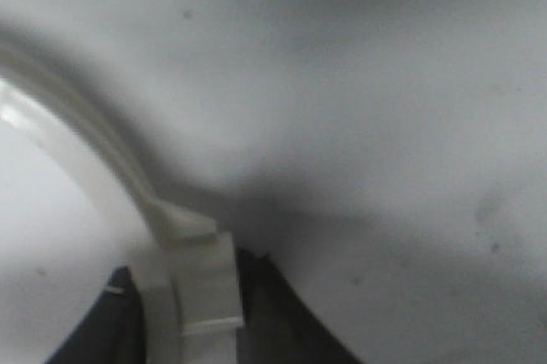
(1) How distant is the outer lug seen at (202, 279) from the gripper fingertips (meters)? Format: JSON
Solution: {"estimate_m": 0.008}
